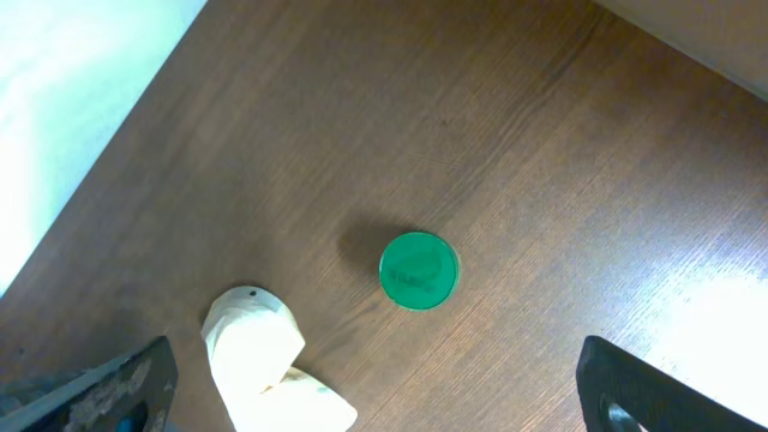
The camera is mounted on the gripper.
Robot, is the green-lidded jar under 0.4 meters from your finger tips?

Yes.

